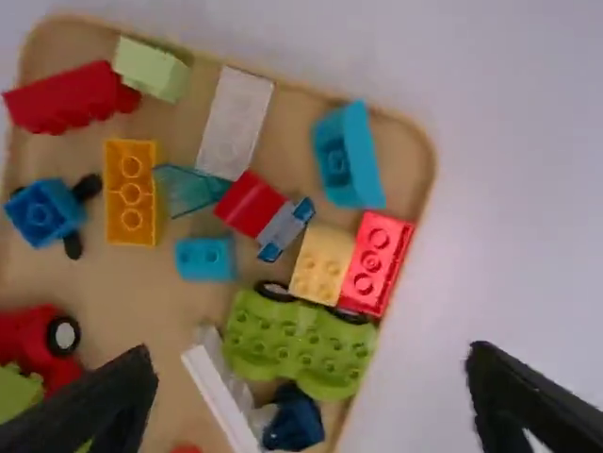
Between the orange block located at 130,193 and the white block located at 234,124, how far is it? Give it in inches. 3.1
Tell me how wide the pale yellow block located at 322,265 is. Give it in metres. 0.032
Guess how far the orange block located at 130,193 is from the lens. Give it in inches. 9.1
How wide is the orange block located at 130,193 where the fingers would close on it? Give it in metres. 0.034
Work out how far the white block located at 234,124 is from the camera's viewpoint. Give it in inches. 9.0
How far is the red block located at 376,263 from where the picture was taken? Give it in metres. 0.243
